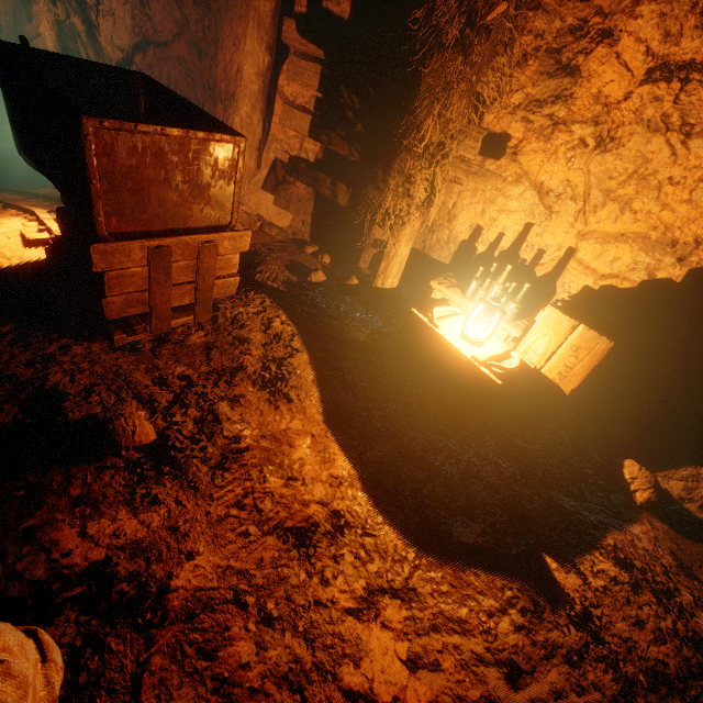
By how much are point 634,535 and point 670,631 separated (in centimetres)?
68

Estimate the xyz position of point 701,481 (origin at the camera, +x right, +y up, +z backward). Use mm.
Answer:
(3011, -1120, -3025)

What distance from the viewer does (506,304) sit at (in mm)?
3488

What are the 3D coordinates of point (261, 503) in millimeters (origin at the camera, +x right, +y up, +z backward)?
(-552, -938, -2168)

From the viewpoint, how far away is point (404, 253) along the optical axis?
3994 mm

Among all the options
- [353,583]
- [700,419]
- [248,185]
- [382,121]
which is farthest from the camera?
[248,185]

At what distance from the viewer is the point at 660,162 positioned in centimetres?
287

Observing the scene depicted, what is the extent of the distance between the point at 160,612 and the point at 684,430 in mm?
4141

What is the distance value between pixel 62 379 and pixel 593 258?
4.54 metres

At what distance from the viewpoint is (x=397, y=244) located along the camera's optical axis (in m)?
3.90

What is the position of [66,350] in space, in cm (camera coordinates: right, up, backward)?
(-202, 0, -250)

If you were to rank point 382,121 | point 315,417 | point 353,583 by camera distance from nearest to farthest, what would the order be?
point 353,583 → point 315,417 → point 382,121

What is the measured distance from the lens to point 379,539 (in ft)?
7.34

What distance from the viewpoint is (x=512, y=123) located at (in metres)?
3.30

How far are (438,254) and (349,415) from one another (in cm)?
258

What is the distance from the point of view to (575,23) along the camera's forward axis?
9.11ft

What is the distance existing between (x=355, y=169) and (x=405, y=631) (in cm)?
474

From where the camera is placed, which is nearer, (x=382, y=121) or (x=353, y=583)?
(x=353, y=583)

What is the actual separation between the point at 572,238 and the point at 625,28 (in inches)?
62.6

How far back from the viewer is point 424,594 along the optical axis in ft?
6.59

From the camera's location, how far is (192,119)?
2785 mm

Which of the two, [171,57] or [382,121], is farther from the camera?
[171,57]

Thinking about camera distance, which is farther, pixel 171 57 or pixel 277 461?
pixel 171 57
